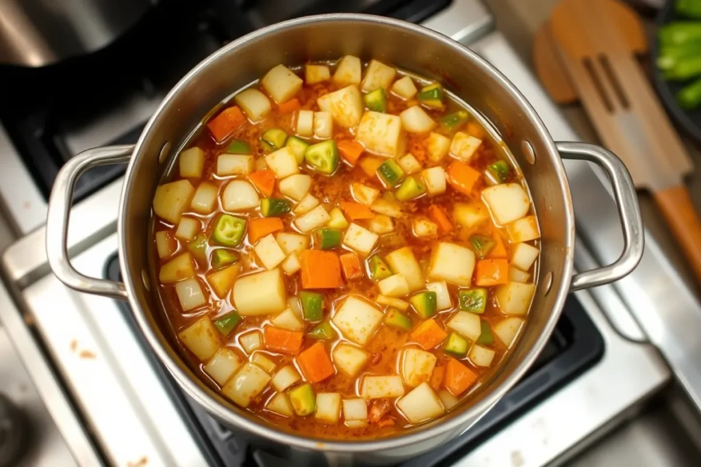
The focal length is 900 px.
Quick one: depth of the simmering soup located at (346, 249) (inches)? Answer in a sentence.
The simmering soup located at (346, 249) has a depth from the camera of 21.7 in.
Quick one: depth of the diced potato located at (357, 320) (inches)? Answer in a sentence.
The diced potato located at (357, 320) has a depth from the camera of 21.0 in.
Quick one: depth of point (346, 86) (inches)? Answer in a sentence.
Point (346, 86) has a depth from the camera of 23.2 in.
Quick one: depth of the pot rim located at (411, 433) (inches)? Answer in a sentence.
The pot rim located at (411, 433) has a depth from the camera of 18.3 in.
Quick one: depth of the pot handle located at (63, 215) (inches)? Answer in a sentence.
The pot handle located at (63, 215) has a depth from the camera of 19.1 in.
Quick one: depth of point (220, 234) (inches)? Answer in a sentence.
Point (220, 234) has a depth from the camera of 21.5 in.
